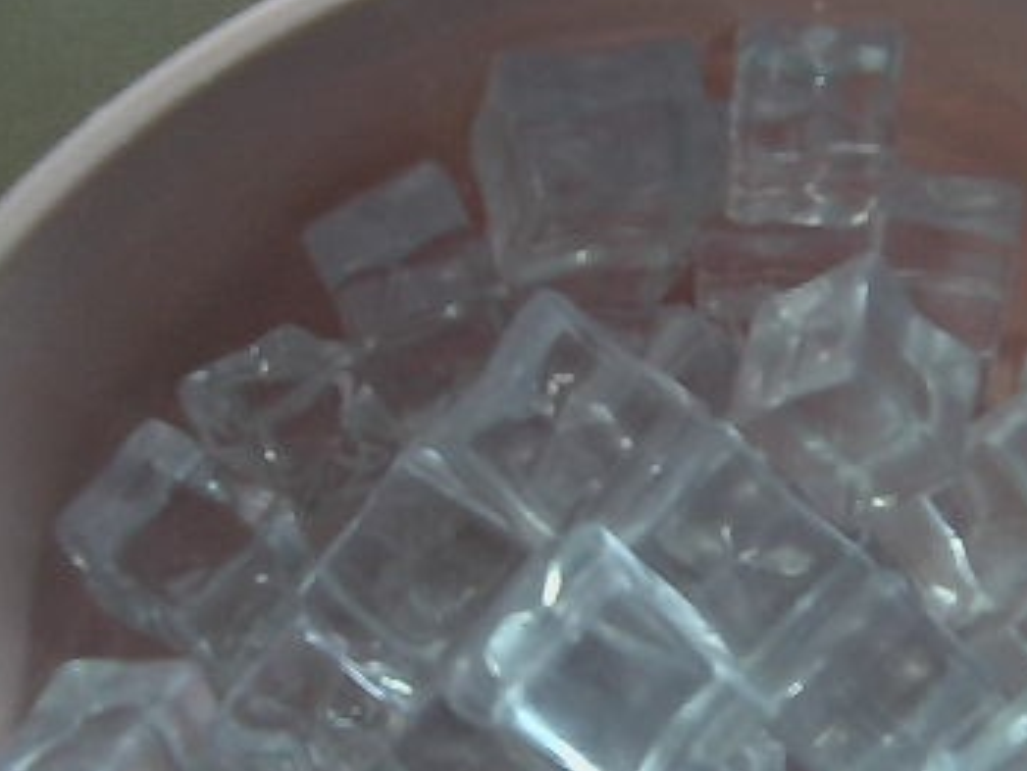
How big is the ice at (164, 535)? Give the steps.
True size ≈ 3.0 cm
Edge pixels: (88, 483), (287, 620)
Size in pixels = √((287 - 88)² + (620 - 483)²) = 242 px
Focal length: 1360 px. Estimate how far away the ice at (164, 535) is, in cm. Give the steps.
Distance = focal length × true size / size in pixels = 1360 × 3.0 / 242 = 16.9 cm
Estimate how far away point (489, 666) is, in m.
0.15
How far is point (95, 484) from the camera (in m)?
0.17
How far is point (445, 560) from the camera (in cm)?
16.5
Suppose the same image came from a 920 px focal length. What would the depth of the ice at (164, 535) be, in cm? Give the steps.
Distance = focal length × true size / size in pixels = 920 × 3.0 / 242 = 11.4 cm
